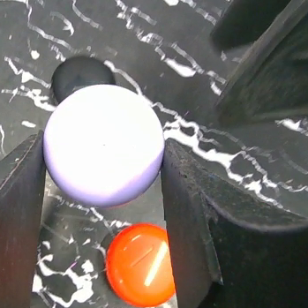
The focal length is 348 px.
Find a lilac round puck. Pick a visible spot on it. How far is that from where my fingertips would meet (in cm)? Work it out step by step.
Where the fingertips would meet: at (104, 148), depth ≈ 14.9 cm
Lilac round puck: at (105, 144), depth ≈ 13.2 cm
Ahead = object depth - fingertip depth = 13.2 - 14.9 = -1.7 cm
Right of the fingertips ≈ 0.1 cm
Down from the fingertips ≈ -0.4 cm
Distance = √(ahead² + right² + down²) = √((-1.7)² + 0.1² + (-0.4)²) = 1.7 cm
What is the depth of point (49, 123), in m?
0.14
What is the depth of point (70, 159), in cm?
13.2
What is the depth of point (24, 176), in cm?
10.7
